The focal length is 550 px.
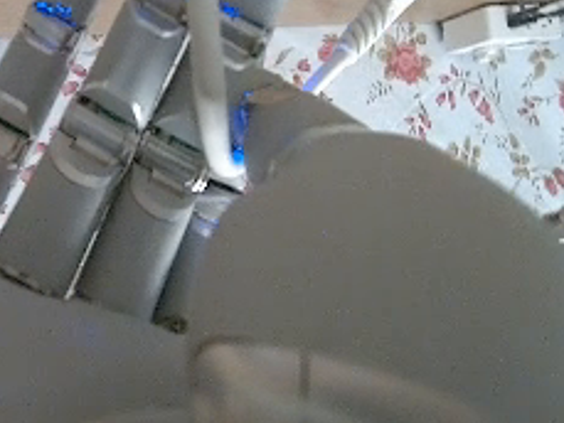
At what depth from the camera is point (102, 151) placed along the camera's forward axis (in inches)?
4.16

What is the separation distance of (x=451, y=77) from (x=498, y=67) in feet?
0.32

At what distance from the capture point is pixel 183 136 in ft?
0.37

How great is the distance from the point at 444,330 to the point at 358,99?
29.54 inches

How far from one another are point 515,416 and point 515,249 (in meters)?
0.02

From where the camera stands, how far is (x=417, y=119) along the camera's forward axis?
84.6 cm

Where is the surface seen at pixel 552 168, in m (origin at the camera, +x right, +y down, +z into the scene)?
(0.393, -0.066, 0.994)

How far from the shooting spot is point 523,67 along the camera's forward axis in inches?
38.10

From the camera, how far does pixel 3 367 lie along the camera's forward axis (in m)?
0.06

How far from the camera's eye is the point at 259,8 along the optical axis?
0.363 ft

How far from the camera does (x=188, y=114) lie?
0.363ft

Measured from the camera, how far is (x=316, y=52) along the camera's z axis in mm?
752

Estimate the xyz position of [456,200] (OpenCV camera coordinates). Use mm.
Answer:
(17, -1, 65)

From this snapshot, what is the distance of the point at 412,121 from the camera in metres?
0.84

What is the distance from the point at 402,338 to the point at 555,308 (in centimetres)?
1.5

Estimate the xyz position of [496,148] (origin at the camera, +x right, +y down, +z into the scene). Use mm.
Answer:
(298, -90, 933)

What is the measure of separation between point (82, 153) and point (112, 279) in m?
0.03
